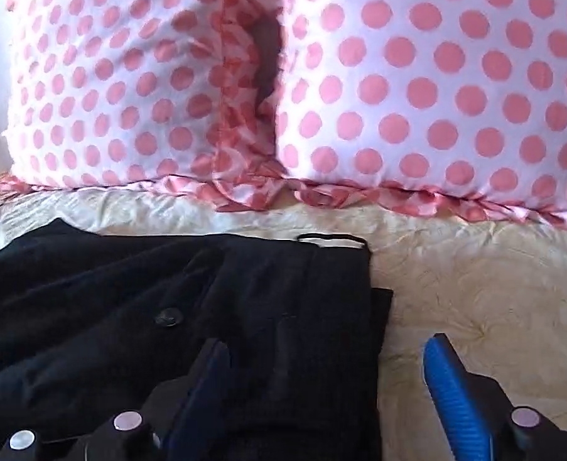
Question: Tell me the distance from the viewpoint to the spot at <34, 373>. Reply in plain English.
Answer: The spot at <34, 373> sits about 19.1 cm away.

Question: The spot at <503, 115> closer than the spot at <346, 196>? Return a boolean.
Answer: True

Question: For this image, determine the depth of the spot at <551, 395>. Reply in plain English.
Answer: Maybe 16.9 cm.

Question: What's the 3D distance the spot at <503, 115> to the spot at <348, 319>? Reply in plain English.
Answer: Around 24.8 cm, point to point.

